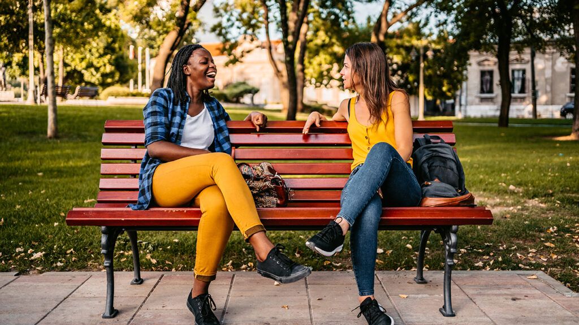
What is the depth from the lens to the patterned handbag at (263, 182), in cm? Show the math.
Edges: (237, 164), (286, 205)
Real span across the view ≈ 39.2 cm
Span in the image = √((286 - 237)² + (205 - 164)²) = 64 px
Focal length ≈ 600 px
Distance = focal length × real span / span in the image = 600 × 39.2 / 64 = 367.5 cm
